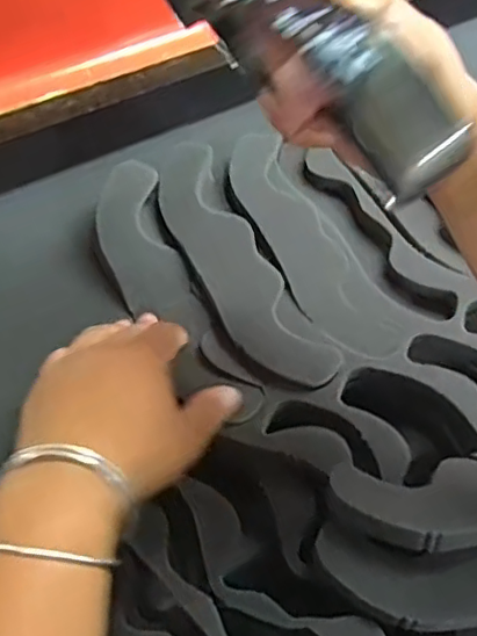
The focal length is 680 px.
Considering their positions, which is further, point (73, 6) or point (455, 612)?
point (73, 6)

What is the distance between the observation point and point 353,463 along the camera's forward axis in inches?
15.99

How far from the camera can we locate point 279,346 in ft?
1.435

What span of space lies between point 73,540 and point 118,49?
13.71 inches

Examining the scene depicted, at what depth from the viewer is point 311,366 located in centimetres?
43.3

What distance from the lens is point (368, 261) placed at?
0.494 m

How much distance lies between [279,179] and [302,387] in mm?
170

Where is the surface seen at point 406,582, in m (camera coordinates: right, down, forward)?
(0.090, 0.141, 0.371)

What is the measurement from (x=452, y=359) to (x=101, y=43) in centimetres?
32.9

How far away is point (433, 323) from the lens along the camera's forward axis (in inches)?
18.30

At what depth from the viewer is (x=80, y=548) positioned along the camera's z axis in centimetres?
29.6

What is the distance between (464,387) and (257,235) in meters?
0.172

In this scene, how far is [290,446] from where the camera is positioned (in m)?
0.411

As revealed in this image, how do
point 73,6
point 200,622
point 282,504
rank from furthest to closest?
point 73,6 → point 282,504 → point 200,622

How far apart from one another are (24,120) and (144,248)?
119mm

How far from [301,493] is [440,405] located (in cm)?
10.6

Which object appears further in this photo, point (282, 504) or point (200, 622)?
point (282, 504)

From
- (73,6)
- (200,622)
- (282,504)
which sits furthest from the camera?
(73,6)

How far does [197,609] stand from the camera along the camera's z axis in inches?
14.25

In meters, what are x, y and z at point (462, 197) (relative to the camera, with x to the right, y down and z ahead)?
(0.105, -0.057, 0.321)

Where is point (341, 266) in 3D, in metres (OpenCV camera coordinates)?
(0.073, -0.037, 0.481)

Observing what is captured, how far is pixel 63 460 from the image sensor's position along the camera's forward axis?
313 millimetres

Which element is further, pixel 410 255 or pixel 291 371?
pixel 410 255
